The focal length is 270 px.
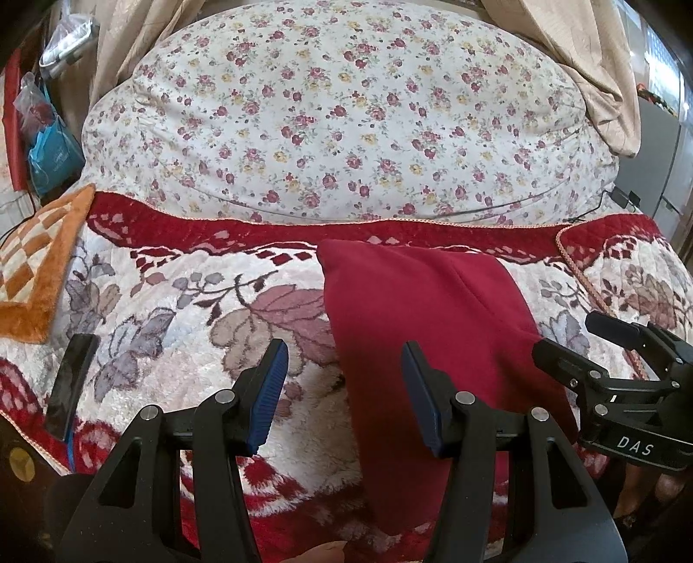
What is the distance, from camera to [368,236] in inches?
17.38

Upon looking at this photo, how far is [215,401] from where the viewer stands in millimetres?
70

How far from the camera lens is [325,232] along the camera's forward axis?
0.459 meters

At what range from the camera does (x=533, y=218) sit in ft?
1.599

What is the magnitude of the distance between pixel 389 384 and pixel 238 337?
6.40 inches

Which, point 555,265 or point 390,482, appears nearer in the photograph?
point 390,482

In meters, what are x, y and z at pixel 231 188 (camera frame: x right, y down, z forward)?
(-0.214, -0.184, 0.459)

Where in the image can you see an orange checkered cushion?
[30,277]

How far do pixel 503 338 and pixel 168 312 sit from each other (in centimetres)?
35.1

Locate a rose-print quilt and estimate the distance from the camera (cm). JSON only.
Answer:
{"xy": [346, 116], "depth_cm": 43.6}

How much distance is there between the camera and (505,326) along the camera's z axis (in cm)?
19.4

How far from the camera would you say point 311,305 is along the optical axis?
0.969ft

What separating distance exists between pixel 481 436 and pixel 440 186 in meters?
0.493

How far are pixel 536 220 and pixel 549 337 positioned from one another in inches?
14.49

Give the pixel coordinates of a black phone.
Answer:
(72,385)

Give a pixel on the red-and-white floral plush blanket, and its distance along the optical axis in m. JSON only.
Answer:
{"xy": [173, 312], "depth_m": 0.274}

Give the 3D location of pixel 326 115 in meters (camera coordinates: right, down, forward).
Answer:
(-0.032, -0.315, 0.430)

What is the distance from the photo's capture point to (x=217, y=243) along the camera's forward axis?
40.1 centimetres

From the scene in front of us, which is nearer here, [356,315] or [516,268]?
[356,315]

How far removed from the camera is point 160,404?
0.626ft

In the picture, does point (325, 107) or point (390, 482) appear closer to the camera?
point (390, 482)
